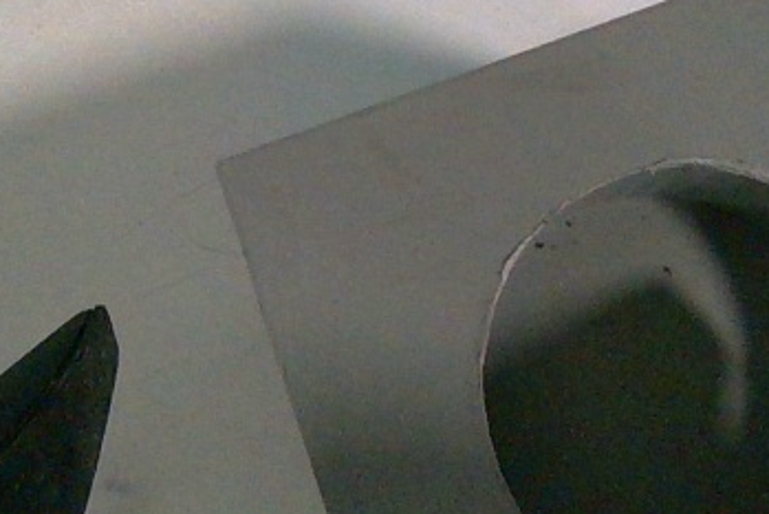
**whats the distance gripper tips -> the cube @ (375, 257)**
About 0.5 inches

